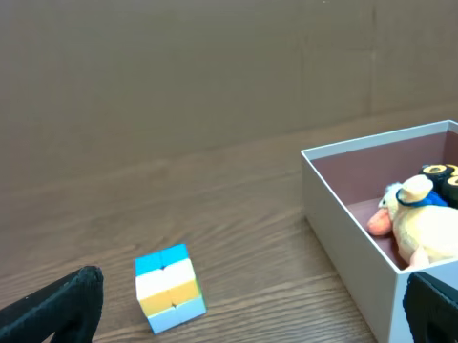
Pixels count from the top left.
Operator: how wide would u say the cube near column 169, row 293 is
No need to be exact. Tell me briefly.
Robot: Something like 48 millimetres.
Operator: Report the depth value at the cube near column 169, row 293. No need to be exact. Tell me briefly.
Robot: The camera is 259 millimetres from the cube near column 169, row 293.
